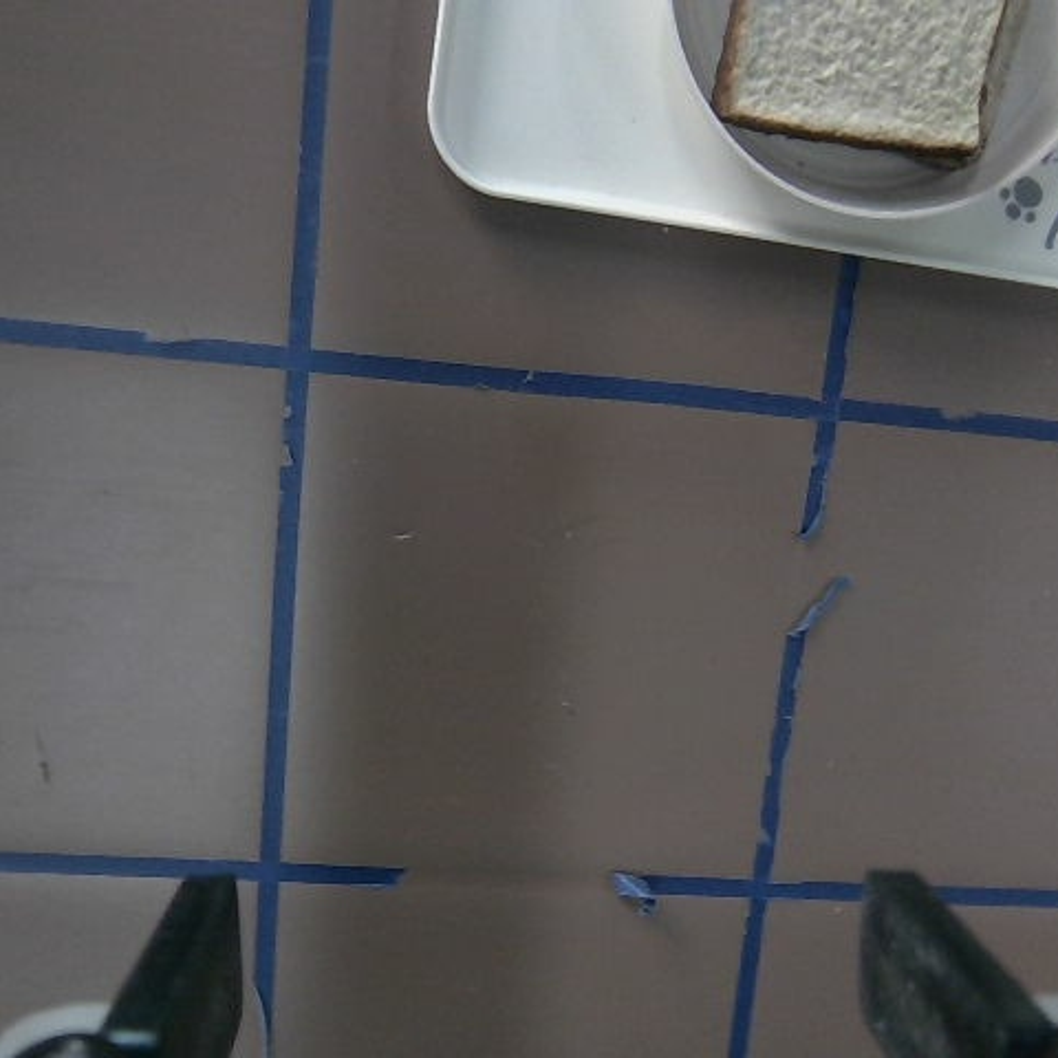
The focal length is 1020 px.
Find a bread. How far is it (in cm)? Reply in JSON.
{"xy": [865, 67], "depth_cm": 41.2}
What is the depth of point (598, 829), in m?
0.493
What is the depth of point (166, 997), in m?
0.114
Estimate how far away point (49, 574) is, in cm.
47.2
